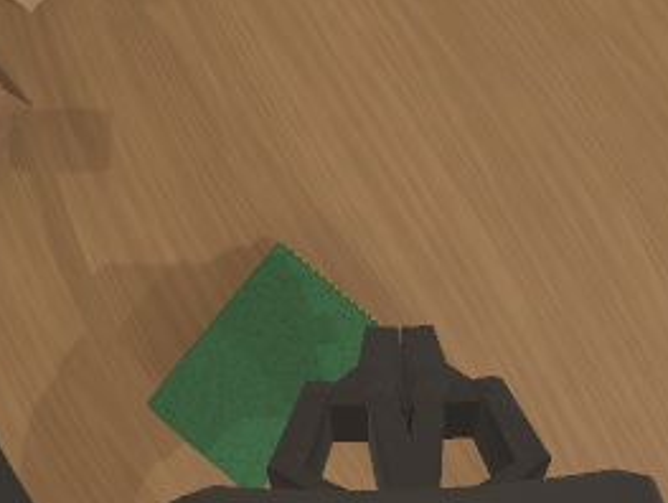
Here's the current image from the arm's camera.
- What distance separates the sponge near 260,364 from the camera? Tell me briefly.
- The sponge near 260,364 has a depth from the camera of 267mm.
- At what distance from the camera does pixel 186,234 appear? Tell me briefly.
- Along the camera's viewing axis, pixel 186,234 is 298mm out.
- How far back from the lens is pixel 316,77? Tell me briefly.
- The camera sees pixel 316,77 at a depth of 297mm.
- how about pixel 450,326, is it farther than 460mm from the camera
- no
